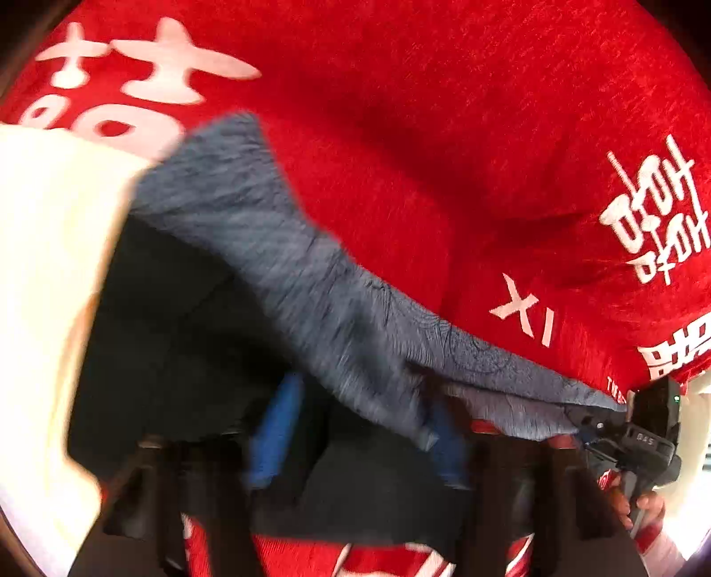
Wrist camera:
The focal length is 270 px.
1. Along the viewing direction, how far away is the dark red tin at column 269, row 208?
I don't see the dark red tin anywhere in the frame.
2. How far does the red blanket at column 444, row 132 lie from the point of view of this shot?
169 millimetres
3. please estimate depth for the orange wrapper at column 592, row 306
I don't see any orange wrapper in this image.
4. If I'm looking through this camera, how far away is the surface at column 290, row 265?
135 millimetres
